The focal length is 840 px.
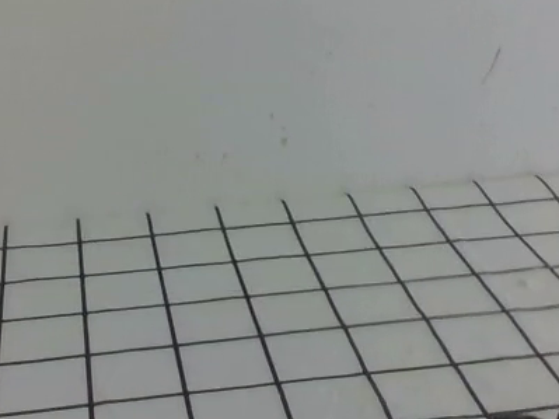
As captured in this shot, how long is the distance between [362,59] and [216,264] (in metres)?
0.188

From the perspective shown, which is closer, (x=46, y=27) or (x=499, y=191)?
(x=46, y=27)

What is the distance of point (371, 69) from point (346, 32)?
3.7 cm

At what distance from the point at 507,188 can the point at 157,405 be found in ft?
1.314

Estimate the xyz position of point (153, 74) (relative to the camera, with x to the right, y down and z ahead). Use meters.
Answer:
(-0.091, -0.097, 0.612)

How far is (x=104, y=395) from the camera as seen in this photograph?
0.481 m

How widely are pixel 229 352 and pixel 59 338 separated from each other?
0.109m

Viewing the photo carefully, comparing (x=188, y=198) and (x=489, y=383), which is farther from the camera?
(x=188, y=198)

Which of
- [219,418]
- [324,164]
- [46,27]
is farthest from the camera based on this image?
[324,164]

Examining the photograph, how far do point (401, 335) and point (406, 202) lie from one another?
0.618ft

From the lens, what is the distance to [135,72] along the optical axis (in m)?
0.607

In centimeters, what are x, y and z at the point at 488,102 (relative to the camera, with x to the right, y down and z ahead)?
(16.4, -8.4, 69.5)

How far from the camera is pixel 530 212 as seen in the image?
0.715m

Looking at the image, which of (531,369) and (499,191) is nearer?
(531,369)

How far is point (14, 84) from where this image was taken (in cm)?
59.0

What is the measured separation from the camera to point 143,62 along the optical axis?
60.5cm

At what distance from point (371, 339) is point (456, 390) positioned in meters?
0.065

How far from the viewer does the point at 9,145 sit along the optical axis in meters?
0.611

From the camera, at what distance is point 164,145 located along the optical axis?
25.31 inches

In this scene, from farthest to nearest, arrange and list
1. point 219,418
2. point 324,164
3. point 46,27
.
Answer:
point 324,164, point 46,27, point 219,418

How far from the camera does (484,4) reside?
0.650 m

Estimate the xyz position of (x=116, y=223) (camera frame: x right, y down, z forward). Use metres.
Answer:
(-0.130, 0.011, 0.668)

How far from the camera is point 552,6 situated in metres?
0.666
